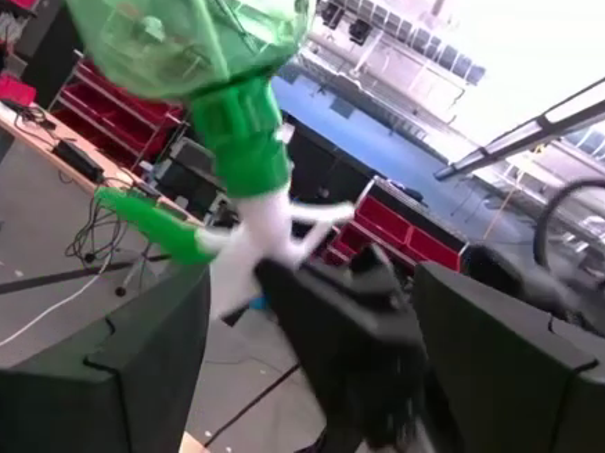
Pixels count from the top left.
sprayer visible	yes
